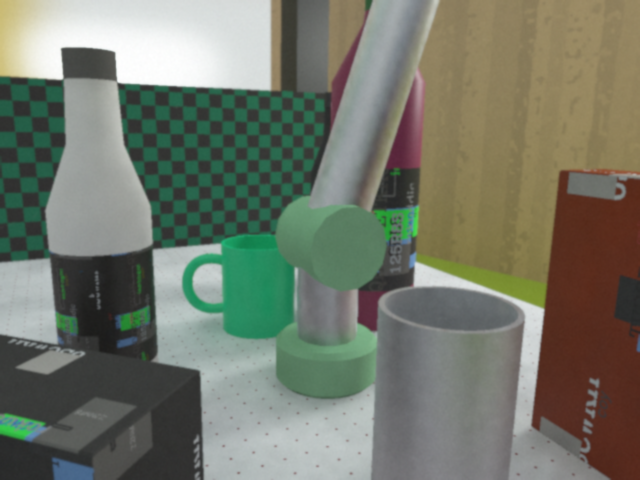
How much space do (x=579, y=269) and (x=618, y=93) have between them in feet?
10.691

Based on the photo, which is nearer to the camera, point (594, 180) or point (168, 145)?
point (594, 180)

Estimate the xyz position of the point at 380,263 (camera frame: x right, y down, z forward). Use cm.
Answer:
(4.3, 1.7, 36.8)

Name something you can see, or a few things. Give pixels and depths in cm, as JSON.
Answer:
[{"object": "bottle", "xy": [100, 220], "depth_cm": 29.6}]

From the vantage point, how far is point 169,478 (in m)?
0.223

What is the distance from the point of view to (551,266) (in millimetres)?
316

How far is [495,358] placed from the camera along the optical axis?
0.218 m

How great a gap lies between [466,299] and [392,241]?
21.1 centimetres

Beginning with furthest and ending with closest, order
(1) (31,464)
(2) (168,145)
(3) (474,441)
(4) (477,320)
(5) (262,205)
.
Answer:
(5) (262,205) → (2) (168,145) → (4) (477,320) → (3) (474,441) → (1) (31,464)

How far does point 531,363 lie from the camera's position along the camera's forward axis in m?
0.435

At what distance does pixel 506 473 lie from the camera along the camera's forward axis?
241mm

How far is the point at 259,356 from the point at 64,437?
0.258 metres

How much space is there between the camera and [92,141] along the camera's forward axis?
0.299 meters

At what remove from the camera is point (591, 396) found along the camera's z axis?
296 mm

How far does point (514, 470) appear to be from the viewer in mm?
296

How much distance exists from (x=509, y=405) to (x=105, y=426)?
16.8 cm

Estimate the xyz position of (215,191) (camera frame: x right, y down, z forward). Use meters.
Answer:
(-0.170, -0.079, 0.843)

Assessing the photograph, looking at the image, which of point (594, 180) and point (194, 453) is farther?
point (594, 180)
